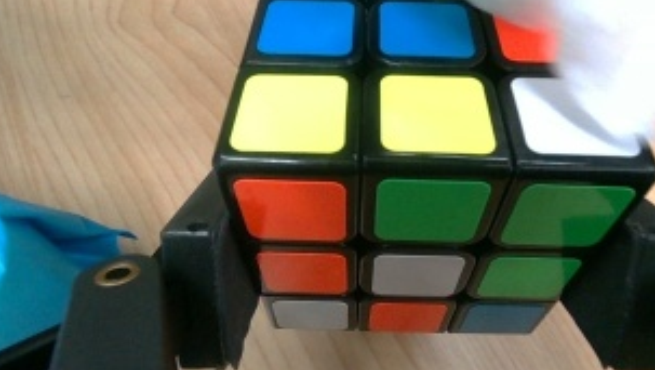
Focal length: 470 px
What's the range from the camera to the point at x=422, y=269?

Approx. 7.1 cm.

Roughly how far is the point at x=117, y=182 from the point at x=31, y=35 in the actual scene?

Approx. 9.8 cm.

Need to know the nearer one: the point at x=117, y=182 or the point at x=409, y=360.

The point at x=409, y=360.

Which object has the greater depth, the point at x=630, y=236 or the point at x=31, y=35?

The point at x=31, y=35.

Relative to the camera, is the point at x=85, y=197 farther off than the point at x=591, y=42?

Yes.

